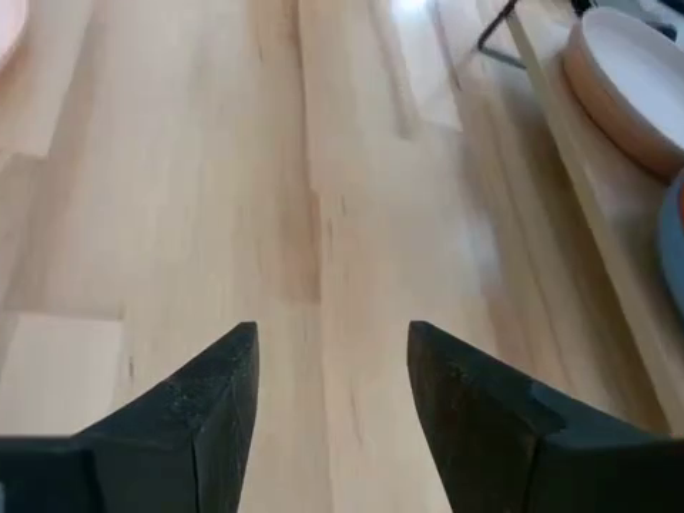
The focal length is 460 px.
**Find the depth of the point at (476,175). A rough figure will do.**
Approximately 349 millimetres.

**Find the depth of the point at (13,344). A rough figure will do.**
Approximately 164 millimetres.

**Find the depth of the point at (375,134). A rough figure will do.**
Approximately 321 millimetres.

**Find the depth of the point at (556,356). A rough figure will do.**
Approximately 295 millimetres.

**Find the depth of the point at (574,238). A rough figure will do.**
Approximately 367 millimetres.

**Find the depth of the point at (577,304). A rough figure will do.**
Approximately 329 millimetres.

